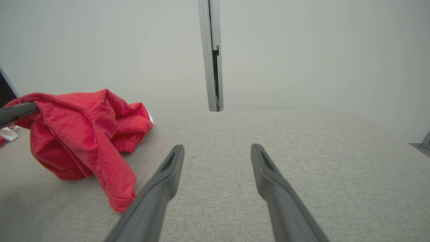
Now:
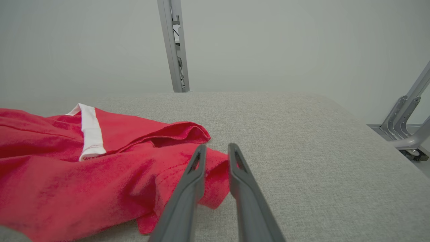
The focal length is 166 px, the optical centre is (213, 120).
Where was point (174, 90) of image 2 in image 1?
[210, 110]
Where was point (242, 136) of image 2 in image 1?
[288, 150]
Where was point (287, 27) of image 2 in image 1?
[317, 50]
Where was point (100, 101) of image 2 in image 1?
[157, 118]
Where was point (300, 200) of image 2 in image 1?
[349, 205]
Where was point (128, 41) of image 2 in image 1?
[174, 68]
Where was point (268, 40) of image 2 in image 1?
[299, 62]
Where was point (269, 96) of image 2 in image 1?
[305, 114]
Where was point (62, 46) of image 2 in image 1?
[119, 72]
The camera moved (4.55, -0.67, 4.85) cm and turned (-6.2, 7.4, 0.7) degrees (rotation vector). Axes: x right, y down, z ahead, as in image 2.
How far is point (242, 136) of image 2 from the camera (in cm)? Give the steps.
In image 1: (288, 150)
Lens distortion: small
Corrected for the turn = (288, 150) rotated by (6.2, -7.4, -0.7) degrees = (263, 130)
Disparity in x = 263 - 242 = 21 px
Pixels from centre = 263 - 213 = 50 px
Depth = (focal length × move right - pixels from centre × move ahead) / disparity = (166 × 4.55 - 50 × 4.85) / 21 = (755.3 - 242.5) / 21 = 512.8 / 21 = 24.4 cm
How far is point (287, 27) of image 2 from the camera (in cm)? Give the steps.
In image 1: (317, 50)
Lens distortion: small
Corrected for the turn = (317, 50) rotated by (6.2, -7.4, -0.7) degrees = (293, 32)
Disparity in x = 293 - 287 = 6 px, too small to triangulate
Depth by eye ≈ 52.7 cm
